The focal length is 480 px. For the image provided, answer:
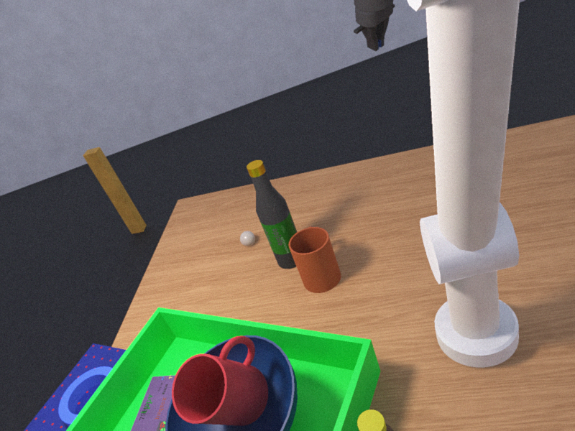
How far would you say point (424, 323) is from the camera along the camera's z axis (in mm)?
757

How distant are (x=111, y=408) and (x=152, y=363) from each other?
10.0cm

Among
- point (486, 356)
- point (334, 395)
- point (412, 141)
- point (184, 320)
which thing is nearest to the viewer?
point (486, 356)

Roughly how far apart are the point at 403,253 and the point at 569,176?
364 mm

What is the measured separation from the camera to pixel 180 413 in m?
0.600

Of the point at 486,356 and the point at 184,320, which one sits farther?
the point at 184,320

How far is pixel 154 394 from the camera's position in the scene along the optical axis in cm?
77.7

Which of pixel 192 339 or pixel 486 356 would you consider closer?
pixel 486 356

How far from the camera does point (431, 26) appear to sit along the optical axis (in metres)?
0.369

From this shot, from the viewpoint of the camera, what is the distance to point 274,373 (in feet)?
2.283

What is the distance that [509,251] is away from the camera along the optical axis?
563mm

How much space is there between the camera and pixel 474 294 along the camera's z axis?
0.615 metres

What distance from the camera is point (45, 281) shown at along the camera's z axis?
2.401 metres

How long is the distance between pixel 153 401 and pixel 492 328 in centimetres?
53.0

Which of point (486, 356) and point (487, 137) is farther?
point (486, 356)

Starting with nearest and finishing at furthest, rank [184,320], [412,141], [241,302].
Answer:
1. [184,320]
2. [241,302]
3. [412,141]

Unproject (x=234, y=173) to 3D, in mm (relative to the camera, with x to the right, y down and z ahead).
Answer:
(-301, -239, 2719)

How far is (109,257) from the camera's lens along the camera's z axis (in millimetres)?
2400

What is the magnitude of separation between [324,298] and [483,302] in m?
0.307

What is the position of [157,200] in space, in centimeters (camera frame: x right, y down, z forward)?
(-74.7, -8.4, 273.4)

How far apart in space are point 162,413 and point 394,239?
51.7 cm

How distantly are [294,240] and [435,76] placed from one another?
0.514 m

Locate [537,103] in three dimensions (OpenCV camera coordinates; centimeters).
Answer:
(123.5, -55.3, 236.1)
